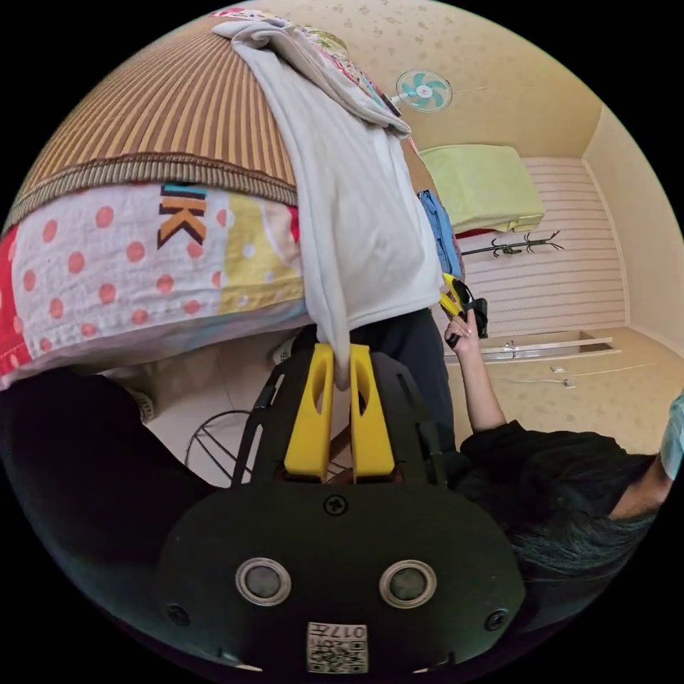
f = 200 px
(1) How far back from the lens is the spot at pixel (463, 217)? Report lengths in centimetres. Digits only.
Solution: 142.6
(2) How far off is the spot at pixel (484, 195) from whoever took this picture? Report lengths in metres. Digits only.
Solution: 1.230
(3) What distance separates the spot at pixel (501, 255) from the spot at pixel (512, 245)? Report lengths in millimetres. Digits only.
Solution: 191
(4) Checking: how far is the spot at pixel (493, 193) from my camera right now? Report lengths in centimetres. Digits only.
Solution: 118.4
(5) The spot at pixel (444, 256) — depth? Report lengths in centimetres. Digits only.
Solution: 61.1
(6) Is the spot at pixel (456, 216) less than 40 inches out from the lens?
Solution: no
